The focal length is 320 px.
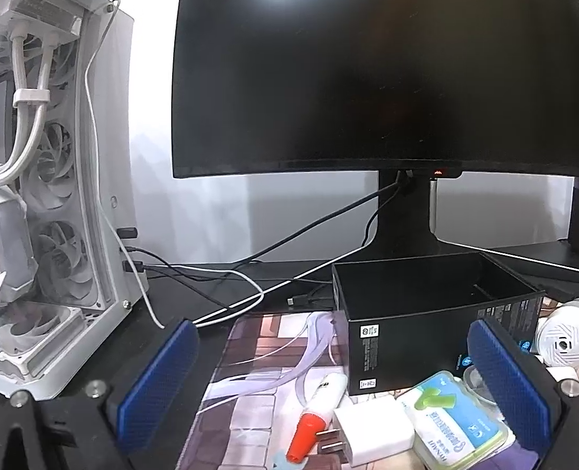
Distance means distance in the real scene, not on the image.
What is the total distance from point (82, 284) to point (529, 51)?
0.647 metres

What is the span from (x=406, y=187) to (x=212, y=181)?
1.365ft

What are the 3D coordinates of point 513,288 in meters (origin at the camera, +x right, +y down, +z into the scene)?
(0.213, 0.055, 0.253)

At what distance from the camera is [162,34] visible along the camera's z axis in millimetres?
607

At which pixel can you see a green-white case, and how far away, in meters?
(457, 432), 0.154 meters

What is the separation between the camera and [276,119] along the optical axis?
13.23 inches

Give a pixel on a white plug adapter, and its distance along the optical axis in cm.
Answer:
[373, 435], 16.8 cm

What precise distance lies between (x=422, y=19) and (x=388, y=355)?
1.171 ft

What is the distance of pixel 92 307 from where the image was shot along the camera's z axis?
346mm

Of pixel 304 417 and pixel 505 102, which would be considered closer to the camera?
pixel 304 417

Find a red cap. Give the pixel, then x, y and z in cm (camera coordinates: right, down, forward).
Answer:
[315, 422], at (1.4, 12.7, 19.2)

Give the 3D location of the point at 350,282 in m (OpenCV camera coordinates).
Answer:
(0.063, 0.050, 0.330)

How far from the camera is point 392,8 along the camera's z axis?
0.951 feet

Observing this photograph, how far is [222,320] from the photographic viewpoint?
343 millimetres

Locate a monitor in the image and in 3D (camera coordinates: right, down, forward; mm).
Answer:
(383,54), at (99, -201, 307)

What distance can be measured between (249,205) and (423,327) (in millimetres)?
542

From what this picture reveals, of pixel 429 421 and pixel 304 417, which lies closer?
pixel 429 421

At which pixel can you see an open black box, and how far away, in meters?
(420, 322), 0.215 meters

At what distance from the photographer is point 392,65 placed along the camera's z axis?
30.9 cm

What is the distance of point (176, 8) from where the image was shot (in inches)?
22.99

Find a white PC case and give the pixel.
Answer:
(10, 191)

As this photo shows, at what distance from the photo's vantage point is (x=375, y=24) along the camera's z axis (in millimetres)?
298

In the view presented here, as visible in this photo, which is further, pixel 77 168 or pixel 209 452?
pixel 77 168
